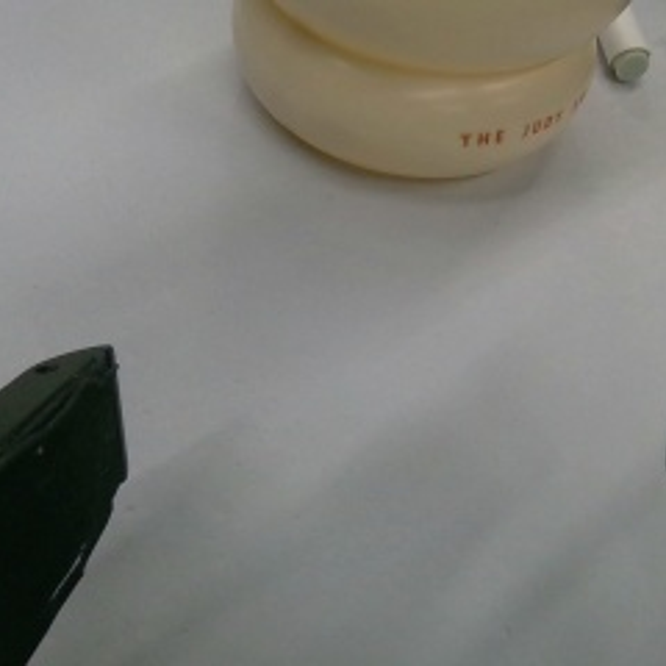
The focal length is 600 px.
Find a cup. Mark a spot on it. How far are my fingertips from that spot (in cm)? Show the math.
Where the fingertips would meet: pixel (385, 373), depth ≈ 11.4 cm
Cup: pixel (412, 98), depth ≈ 14.2 cm
Ahead = object depth − fingertip depth = 14.2 − 11.4 = 2.8 cm
Right of the fingertips ≈ 0.9 cm
Down from the fingertips ≈ -6.3 cm
Distance = √(ahead² + right² + down²) = √(2.8² + 0.9² + (-6.3)²) = 7.0 cm
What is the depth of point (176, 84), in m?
0.183
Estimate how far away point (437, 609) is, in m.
0.110
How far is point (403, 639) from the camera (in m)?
0.107
